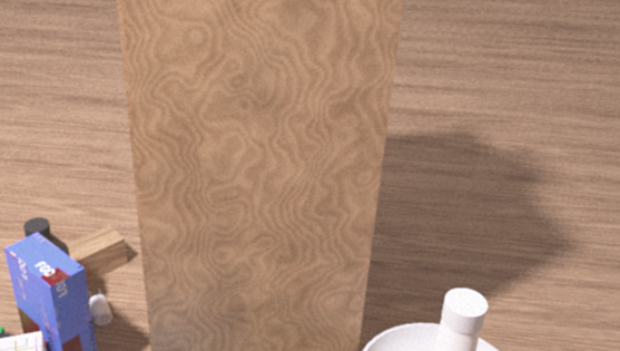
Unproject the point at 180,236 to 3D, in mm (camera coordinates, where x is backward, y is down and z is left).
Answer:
(-691, 60, 126)

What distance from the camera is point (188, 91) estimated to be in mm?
610

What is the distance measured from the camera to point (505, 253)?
107.6cm

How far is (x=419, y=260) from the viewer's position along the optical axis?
1.051m

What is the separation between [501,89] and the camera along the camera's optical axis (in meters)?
1.551

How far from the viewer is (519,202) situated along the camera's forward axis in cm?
119.3

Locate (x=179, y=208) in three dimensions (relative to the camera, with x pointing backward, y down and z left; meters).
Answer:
(-0.673, 0.032, 0.124)

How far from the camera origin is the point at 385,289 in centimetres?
99.2

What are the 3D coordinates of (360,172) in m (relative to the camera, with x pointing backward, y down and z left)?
(-0.703, -0.003, -0.049)

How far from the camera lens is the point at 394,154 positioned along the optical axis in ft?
4.271

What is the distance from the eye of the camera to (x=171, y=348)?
0.768 m

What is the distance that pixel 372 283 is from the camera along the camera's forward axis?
1.001 meters
